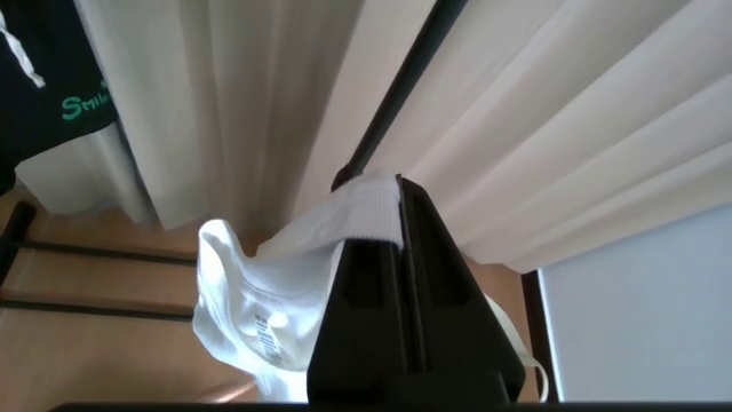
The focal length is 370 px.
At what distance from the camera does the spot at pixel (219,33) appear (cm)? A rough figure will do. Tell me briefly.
The estimated depth of the spot at pixel (219,33) from the camera is 52cm.

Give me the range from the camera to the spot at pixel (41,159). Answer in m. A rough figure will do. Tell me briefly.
The depth of the spot at pixel (41,159) is 0.87m.

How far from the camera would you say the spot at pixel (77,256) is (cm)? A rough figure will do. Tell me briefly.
The distance between the lens and the spot at pixel (77,256) is 107cm.

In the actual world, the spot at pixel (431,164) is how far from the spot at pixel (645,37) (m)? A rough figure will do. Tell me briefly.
The distance of the spot at pixel (431,164) from the spot at pixel (645,37) is about 0.45m.

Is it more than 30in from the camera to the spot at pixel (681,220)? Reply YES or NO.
YES.

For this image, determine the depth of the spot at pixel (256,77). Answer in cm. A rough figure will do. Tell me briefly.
From the viewpoint of this photo, the spot at pixel (256,77) is 66cm away.

